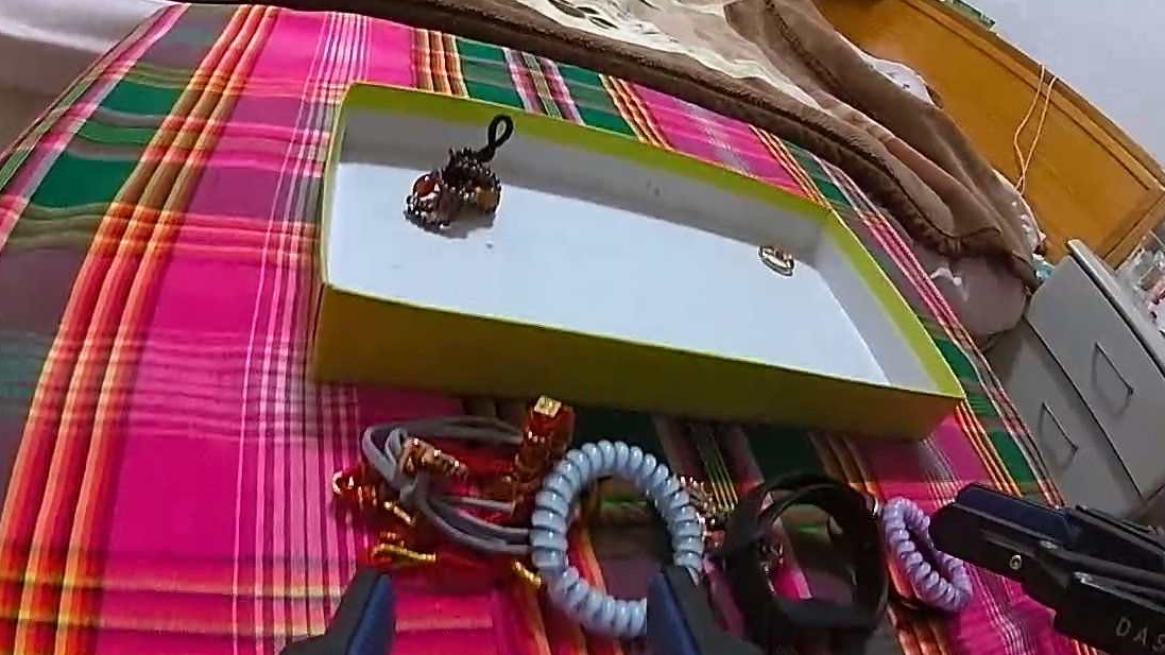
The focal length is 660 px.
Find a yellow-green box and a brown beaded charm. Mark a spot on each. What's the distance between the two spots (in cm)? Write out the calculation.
Yellow-green box: at (634, 381), depth ~ 20.2 cm
Brown beaded charm: at (452, 183), depth ~ 24.8 cm
Difference across the image ~ 10.3 cm
Depth difference = 24.8 - 20.2 = 4.6 cm
Total distance = sqrt(difference across the image**2 + depth difference**2) = sqrt(10.3**2 + 4.6**2) = 11.3 cm
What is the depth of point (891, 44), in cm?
142.6
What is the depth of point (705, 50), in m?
1.01
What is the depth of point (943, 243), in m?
0.74
